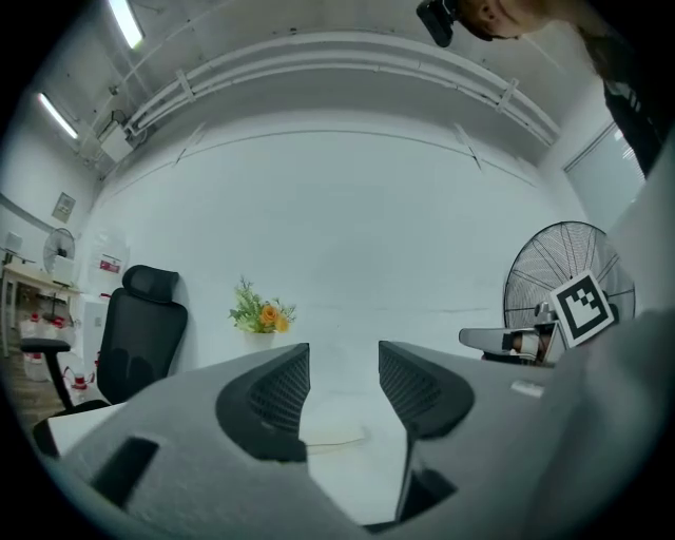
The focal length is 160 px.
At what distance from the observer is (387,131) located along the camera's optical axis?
875 mm

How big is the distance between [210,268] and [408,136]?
1431 millimetres

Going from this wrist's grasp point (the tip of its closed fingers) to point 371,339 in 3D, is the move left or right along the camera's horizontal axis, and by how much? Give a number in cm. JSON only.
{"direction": "right", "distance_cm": 10.6}

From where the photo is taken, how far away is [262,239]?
2.114ft

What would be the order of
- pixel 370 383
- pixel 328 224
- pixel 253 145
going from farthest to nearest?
pixel 253 145 > pixel 328 224 > pixel 370 383

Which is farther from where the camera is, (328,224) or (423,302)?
(328,224)

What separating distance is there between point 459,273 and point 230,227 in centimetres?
107.8

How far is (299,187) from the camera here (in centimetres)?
72.4

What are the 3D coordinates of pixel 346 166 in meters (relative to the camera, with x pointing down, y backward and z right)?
(-0.552, -0.766, 0.035)

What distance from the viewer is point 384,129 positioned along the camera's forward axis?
2.895ft

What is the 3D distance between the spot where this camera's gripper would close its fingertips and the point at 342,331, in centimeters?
47.0

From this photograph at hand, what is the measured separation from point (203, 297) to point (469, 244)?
1268mm

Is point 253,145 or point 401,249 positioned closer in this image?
point 401,249

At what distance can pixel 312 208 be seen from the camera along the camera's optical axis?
0.687m

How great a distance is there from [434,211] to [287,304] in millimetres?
789

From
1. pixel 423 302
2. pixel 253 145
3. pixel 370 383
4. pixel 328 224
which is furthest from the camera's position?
pixel 253 145

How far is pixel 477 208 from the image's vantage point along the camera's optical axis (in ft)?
2.336

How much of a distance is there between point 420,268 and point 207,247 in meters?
0.978

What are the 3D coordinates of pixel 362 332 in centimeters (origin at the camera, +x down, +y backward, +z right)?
(23.0, -54.6, 8.0)

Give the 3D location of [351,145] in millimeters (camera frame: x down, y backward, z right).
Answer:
(-752, -821, 71)

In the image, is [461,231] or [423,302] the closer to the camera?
[423,302]

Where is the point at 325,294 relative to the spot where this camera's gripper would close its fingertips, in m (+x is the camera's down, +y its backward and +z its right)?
(0.043, -0.474, -0.062)

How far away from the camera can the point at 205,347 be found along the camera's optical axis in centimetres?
51.3

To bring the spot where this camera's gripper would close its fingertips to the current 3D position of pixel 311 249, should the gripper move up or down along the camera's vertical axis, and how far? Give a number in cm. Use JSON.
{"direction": "up", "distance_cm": 13.2}

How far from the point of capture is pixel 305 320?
1.826ft

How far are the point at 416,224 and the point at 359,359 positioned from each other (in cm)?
61.4

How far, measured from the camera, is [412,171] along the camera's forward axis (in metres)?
0.767
